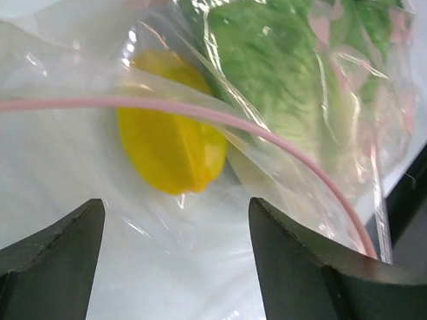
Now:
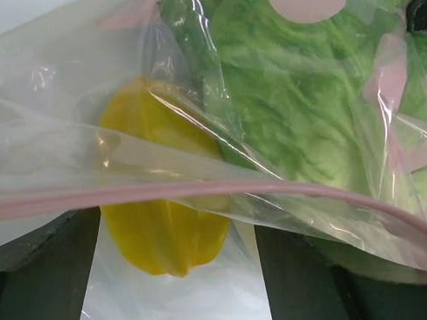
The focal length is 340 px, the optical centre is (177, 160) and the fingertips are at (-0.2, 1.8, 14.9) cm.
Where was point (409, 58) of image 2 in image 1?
[350, 14]
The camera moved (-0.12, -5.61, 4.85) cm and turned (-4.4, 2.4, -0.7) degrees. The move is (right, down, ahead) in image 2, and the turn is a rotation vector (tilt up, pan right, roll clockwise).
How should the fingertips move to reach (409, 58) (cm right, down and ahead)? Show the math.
Match in image 1: (350, 14)
Lens distortion: small
With the camera's turn undone = (350, 14) rotated by (4.4, -2.4, 0.7) degrees = (340, -12)
Shift in y = -12 - 58 = -70 px
Pixels from centre = -12 - 160 = -172 px
Depth = (focal length × move down - pixels from centre × move ahead) / shift = (340 × (-5.61) - (-172) × 4.85) / (-70) = (-1907.4 - (-834.2)) / (-70) = -1073.2 / (-70) = 15.3 cm
Right of the camera = (x - centre x) × depth / focal length = (409 - 177) × 15.3 / 340 = 10.4 cm
Down from the camera = (y - centre y) × depth / focal length = (58 - 160) × 15.3 / 340 = -4.6 cm
From the fingertips = (right, down, depth) - fingertips = (10.4, -4.6, 15.3) - (-0.2, 1.8, 14.9) = (10.6, -6.4, 0.4) cm
Between the fingers? no
